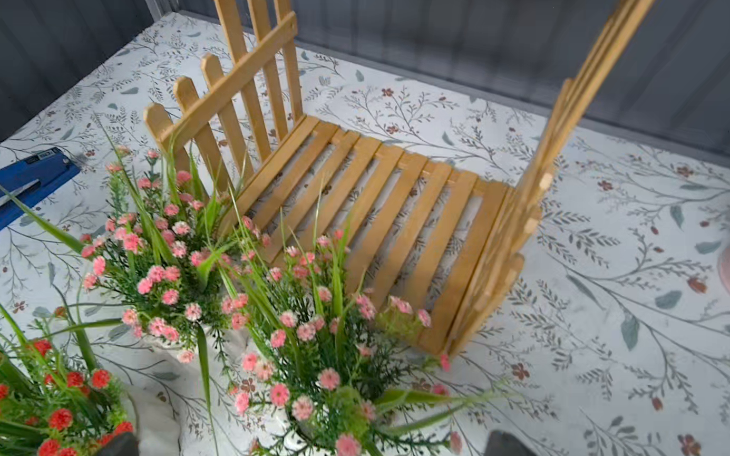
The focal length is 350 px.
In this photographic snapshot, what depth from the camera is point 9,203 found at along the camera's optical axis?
0.412m

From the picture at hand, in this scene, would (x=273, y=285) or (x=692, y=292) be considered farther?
(x=692, y=292)

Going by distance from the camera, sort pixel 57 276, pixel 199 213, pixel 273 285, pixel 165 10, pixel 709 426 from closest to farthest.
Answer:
pixel 273 285 → pixel 199 213 → pixel 709 426 → pixel 57 276 → pixel 165 10

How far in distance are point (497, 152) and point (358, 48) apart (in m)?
0.301

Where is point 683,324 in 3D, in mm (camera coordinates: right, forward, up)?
(301, 376, -89)

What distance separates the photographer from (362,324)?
0.219 m

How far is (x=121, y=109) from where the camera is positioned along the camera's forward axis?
539 millimetres

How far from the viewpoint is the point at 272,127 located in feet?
1.705

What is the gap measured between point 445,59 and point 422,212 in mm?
288

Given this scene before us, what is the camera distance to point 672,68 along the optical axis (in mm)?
487

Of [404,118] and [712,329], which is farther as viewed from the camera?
[404,118]

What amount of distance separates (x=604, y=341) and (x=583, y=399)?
0.202ft

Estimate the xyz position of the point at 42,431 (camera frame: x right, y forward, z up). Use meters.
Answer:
(-0.172, 0.162, -0.101)

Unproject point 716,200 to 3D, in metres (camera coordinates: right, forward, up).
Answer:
(0.395, 0.463, 0.026)

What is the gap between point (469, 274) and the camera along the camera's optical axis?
37.5 centimetres

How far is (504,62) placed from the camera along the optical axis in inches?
21.92

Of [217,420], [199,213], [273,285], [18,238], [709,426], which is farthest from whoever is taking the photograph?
[18,238]

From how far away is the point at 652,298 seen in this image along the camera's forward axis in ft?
1.281

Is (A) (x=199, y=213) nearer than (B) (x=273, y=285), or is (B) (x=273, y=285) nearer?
(B) (x=273, y=285)

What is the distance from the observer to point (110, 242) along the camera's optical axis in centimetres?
22.3

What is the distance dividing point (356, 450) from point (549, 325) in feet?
0.937

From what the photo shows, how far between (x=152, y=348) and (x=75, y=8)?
0.612m

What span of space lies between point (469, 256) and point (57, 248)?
19.30 inches
